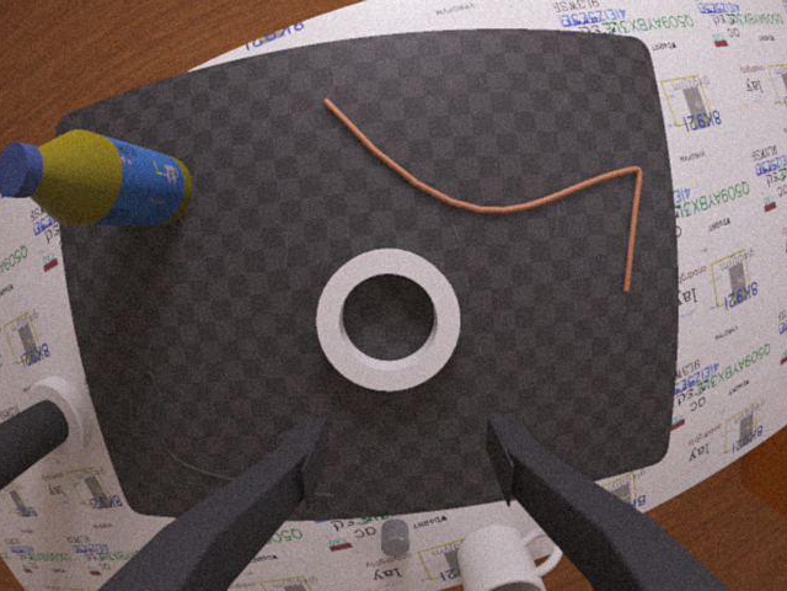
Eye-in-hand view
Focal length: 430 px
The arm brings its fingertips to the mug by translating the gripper 8.9 cm to the right, 20.5 cm down and 14.9 cm forward.
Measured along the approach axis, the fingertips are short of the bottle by 5.6 cm.
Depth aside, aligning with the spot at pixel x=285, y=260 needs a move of 9.8 cm to the left and 6.0 cm up.
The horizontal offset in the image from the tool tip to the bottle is 18.3 cm to the left.
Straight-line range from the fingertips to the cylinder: 25.4 cm.
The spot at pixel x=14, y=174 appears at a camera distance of 15.9 cm.
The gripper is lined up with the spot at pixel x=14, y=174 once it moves 20.5 cm to the left and 11.7 cm up.
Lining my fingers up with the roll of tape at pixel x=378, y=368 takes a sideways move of 2.2 cm to the left.
